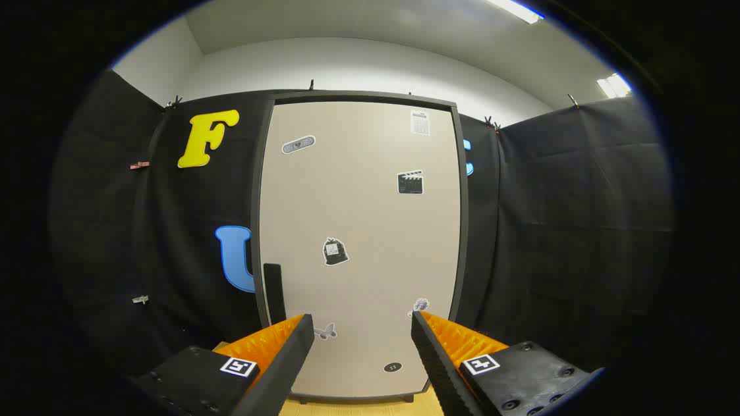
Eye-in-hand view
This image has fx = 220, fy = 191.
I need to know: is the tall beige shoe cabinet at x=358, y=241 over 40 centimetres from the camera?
No
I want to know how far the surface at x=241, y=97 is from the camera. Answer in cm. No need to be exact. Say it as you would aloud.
Seventy-three centimetres
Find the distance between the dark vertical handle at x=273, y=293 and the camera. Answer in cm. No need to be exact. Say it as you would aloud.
Thirty centimetres
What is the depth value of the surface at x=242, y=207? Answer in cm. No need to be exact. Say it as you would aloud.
Sixty-nine centimetres
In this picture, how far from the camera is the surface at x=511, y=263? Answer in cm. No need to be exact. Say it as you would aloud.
Eighty-nine centimetres
